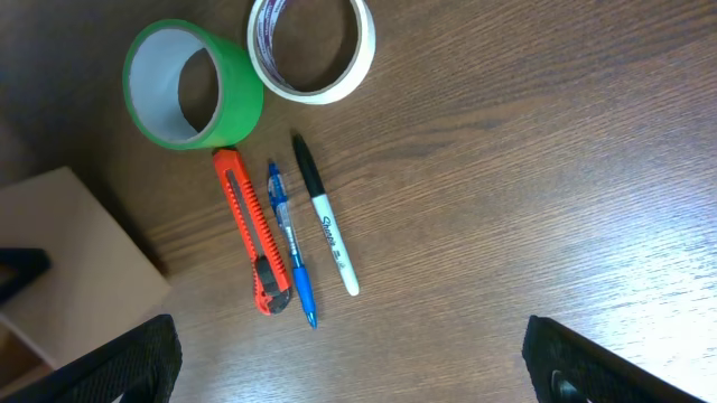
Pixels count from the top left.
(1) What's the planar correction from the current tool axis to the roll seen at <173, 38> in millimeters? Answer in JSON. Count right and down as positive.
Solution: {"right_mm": -137, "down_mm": -69}
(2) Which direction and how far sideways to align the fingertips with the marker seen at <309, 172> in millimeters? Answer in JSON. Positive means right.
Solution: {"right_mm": -37}
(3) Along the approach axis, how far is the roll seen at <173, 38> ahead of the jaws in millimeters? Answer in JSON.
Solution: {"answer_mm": 221}
